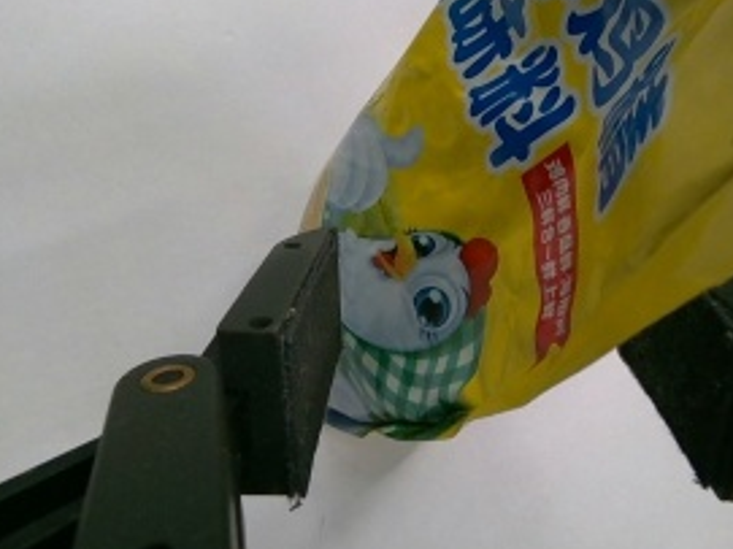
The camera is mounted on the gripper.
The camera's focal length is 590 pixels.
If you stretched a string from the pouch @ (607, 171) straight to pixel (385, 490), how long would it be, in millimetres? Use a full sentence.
The direct distance between the pouch @ (607, 171) and pixel (385, 490) works out to 137mm.
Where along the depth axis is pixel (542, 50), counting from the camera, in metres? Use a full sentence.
The range from the camera to pixel (542, 50) is 0.113m.
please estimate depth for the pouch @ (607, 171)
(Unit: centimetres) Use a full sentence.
Looking through the camera, the pouch @ (607, 171) is about 8.9cm away.
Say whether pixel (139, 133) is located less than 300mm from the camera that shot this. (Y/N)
Y
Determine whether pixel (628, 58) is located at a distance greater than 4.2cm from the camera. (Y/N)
Y
